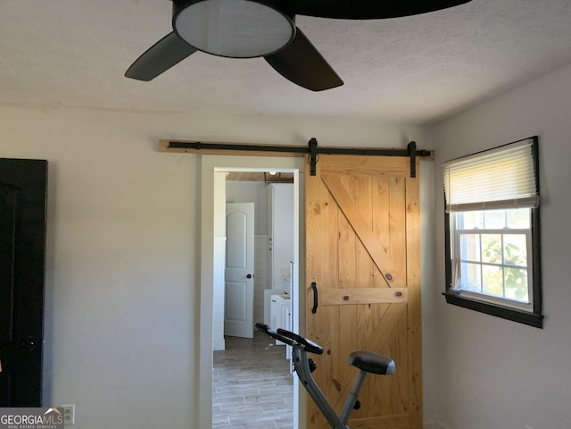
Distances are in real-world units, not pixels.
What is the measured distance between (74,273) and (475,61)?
2788mm

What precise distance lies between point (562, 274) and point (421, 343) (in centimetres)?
131

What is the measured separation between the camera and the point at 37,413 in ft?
8.30

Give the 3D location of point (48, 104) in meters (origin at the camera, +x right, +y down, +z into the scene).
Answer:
(-1.62, -0.75, 2.67)

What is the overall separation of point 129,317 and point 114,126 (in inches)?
53.6

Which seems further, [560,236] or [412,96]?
[412,96]

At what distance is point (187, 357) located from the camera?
2816mm

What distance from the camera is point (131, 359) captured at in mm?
2736

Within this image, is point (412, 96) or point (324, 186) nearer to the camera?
point (412, 96)

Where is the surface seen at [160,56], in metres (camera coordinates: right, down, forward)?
(-0.45, -0.56, 1.40)

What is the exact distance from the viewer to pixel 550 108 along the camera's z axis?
7.05 ft

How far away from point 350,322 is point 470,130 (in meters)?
1.66

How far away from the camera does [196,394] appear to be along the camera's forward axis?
281 centimetres

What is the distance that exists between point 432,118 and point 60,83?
2558mm

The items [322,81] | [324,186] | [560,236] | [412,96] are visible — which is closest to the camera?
[322,81]

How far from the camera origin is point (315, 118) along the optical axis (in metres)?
3.02

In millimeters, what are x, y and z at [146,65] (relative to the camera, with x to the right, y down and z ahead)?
(-522, -558, 1466)

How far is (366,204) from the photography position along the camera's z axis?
3.05 m

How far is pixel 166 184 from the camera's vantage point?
2830 millimetres

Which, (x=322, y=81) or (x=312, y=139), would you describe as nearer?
(x=322, y=81)

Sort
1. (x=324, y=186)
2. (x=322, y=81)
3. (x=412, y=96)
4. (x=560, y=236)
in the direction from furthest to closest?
1. (x=324, y=186)
2. (x=412, y=96)
3. (x=560, y=236)
4. (x=322, y=81)

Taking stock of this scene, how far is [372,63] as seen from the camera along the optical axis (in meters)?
2.01

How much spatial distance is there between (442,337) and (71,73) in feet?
10.3
